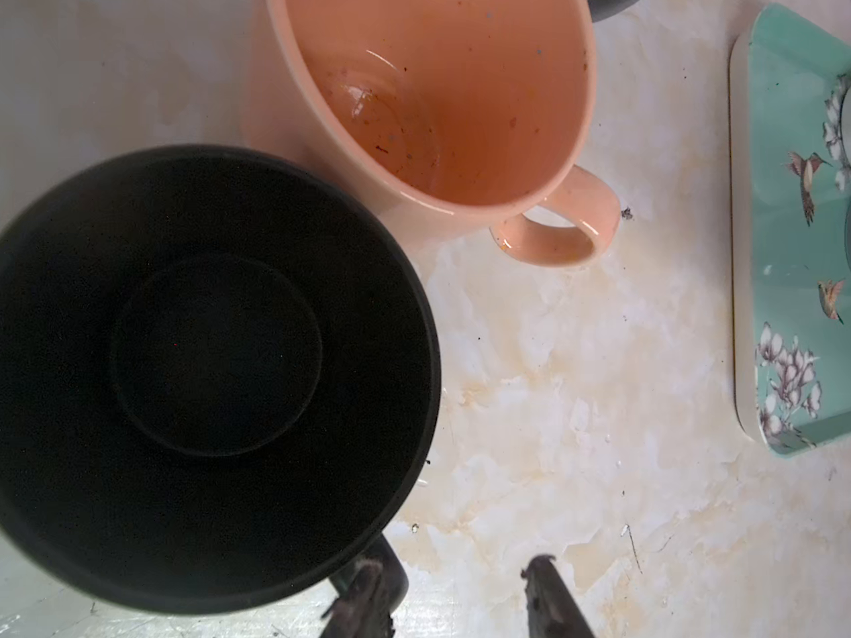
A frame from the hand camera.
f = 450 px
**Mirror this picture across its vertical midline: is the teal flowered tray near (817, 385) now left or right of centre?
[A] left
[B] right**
A

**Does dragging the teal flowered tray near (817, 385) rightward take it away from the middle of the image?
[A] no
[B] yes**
B

